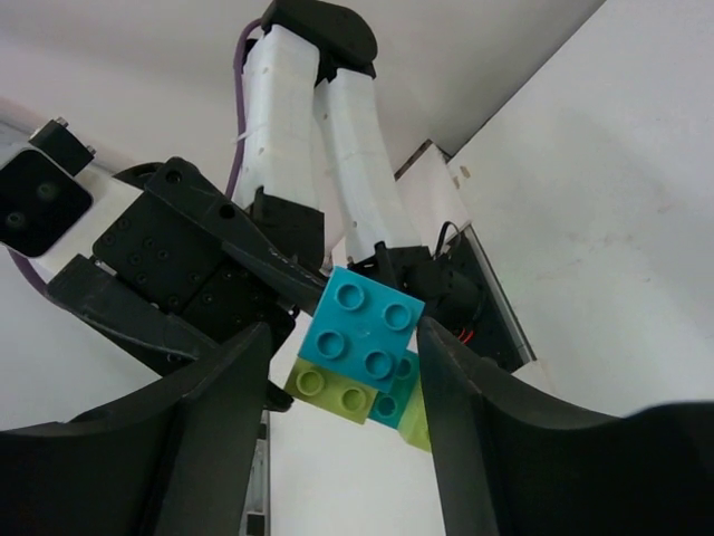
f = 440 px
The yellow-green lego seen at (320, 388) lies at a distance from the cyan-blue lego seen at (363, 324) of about 27 mm.
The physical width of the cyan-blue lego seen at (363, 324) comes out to 31 mm.
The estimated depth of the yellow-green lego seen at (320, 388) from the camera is 146 mm.
